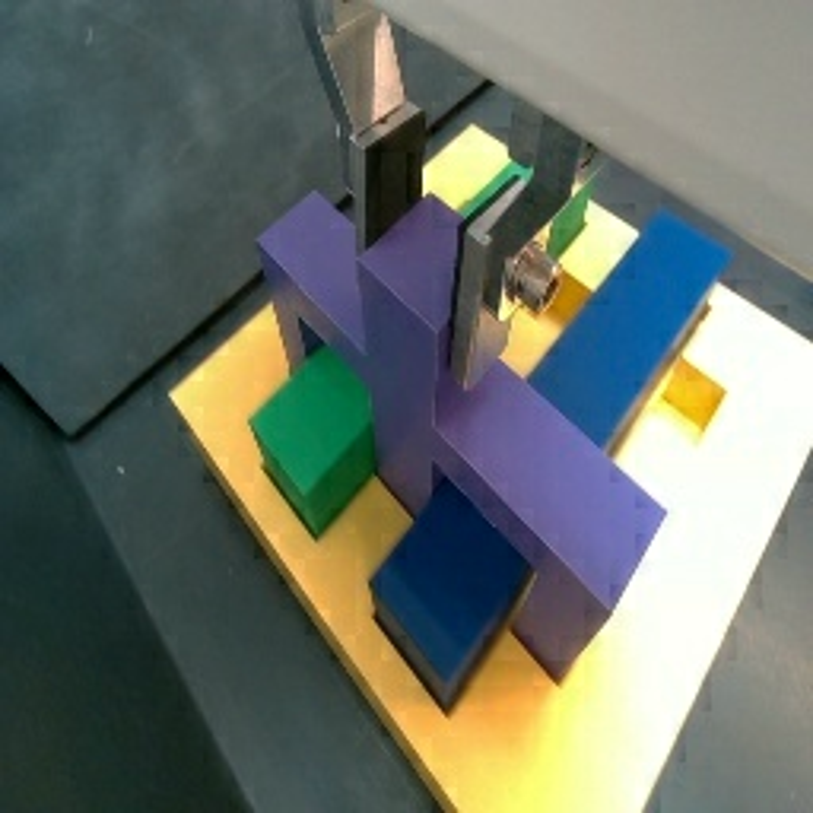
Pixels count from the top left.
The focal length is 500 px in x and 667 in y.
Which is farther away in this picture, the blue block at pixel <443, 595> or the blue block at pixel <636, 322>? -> the blue block at pixel <636, 322>
